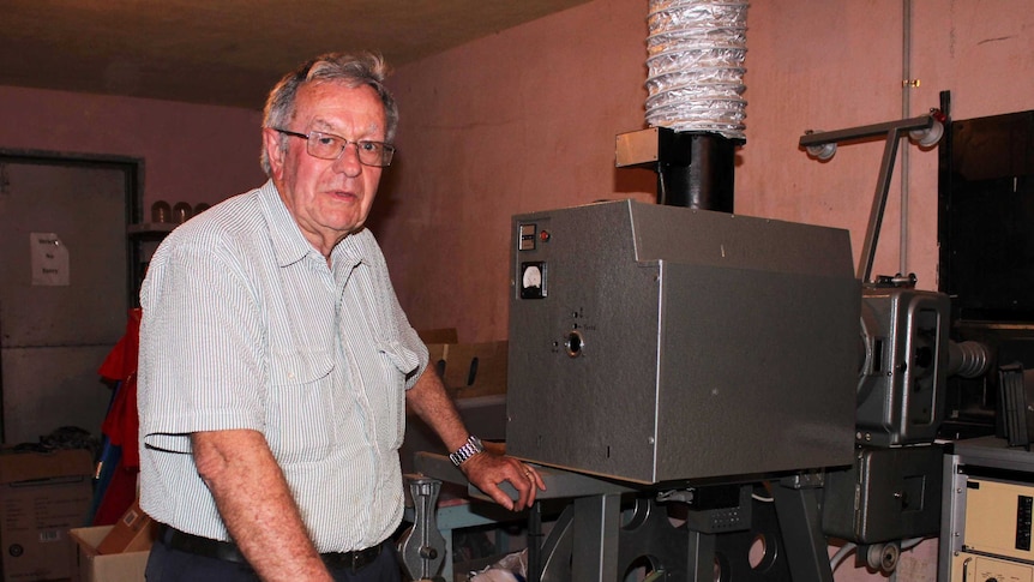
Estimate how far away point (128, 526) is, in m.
3.002
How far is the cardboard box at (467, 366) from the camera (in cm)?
332.0
